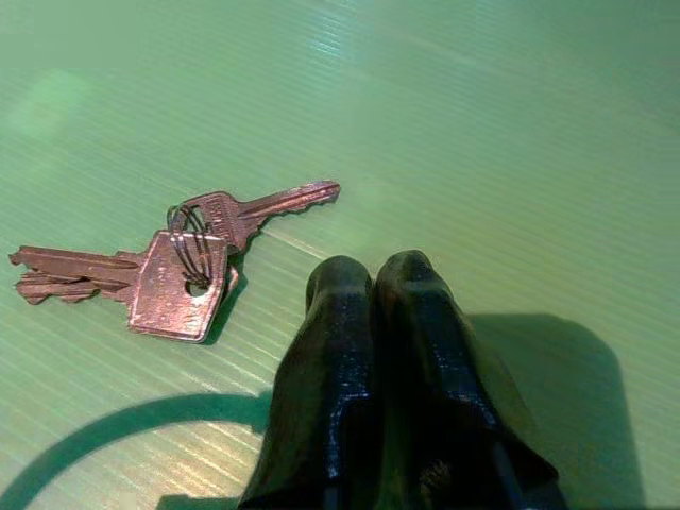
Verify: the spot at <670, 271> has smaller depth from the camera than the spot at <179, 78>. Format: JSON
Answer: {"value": true}
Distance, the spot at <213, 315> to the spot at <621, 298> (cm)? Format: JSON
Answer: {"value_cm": 10.6}
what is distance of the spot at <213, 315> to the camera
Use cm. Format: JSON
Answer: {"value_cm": 10.5}
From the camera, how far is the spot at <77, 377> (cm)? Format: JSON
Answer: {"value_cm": 10.4}
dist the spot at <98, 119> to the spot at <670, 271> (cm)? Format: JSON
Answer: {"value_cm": 17.7}
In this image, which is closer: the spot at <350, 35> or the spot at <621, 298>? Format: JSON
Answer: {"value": "spot at <621, 298>"}
